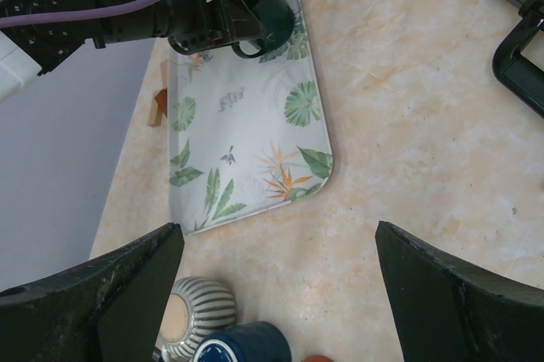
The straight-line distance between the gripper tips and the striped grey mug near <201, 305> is three hundred six millimetres.
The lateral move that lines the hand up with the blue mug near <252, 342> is thirty-five millimetres to the left.
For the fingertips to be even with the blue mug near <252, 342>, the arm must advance eighteen millimetres.
